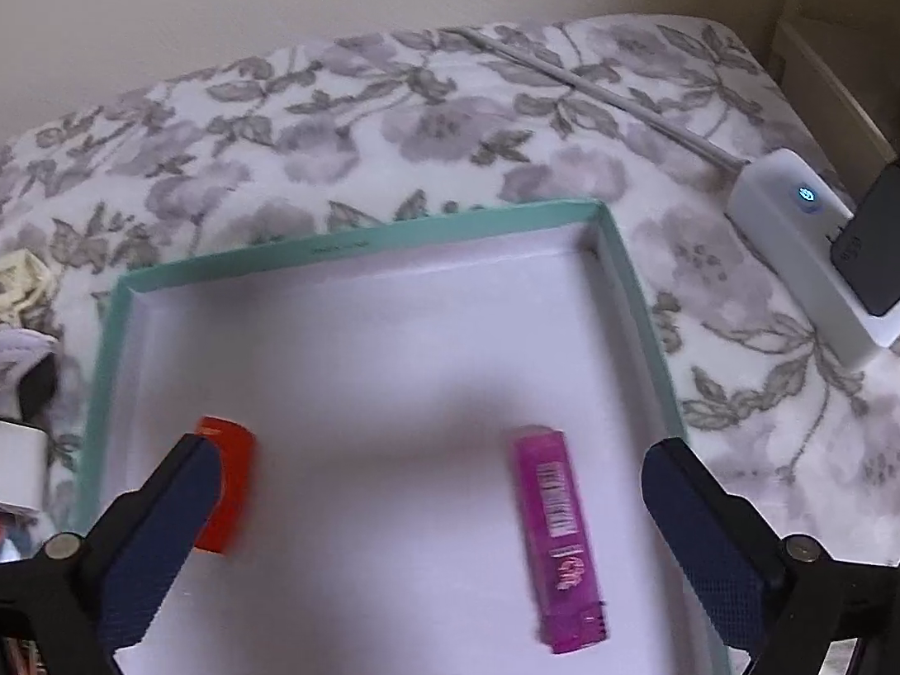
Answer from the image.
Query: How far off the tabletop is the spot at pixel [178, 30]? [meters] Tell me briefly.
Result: Its height is 0.04 metres.
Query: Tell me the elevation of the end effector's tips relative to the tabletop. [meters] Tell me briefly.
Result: The tips are 0.06 metres up.
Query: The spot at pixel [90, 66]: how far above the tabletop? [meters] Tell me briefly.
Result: It's 0.03 metres up.
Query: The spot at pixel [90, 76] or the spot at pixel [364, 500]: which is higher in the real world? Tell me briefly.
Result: It's the spot at pixel [90, 76].
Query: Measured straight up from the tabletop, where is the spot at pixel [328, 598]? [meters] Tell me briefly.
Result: Its height is 0.00 metres.
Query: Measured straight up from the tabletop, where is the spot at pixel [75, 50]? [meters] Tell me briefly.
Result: It's 0.05 metres up.
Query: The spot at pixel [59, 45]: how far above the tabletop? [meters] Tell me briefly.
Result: Its height is 0.07 metres.
